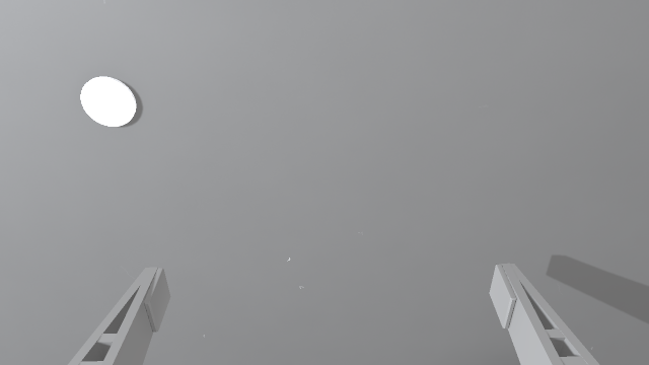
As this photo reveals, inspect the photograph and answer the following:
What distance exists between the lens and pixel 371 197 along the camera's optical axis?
0.869ft

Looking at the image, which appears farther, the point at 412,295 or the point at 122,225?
the point at 412,295

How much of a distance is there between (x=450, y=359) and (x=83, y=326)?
24.5 cm

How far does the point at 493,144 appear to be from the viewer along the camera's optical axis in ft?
0.818

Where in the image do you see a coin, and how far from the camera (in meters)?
[109,101], 0.229 meters

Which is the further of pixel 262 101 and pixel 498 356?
pixel 498 356

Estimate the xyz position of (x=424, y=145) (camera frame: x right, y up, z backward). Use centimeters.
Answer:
(5.1, 1.9, -24.9)

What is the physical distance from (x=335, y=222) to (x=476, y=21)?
0.125 metres

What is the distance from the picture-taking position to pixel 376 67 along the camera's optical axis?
0.741ft

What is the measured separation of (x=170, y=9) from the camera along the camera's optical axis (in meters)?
0.209

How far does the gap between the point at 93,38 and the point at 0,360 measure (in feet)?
0.801

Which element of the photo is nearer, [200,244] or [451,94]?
[451,94]

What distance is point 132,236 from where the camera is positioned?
10.83 inches

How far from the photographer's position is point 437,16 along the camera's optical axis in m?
0.214

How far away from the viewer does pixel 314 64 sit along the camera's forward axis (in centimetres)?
22.4

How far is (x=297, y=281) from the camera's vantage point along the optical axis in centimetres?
29.7

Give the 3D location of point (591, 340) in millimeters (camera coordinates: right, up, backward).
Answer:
(182, -107, -334)

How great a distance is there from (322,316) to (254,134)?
0.445ft
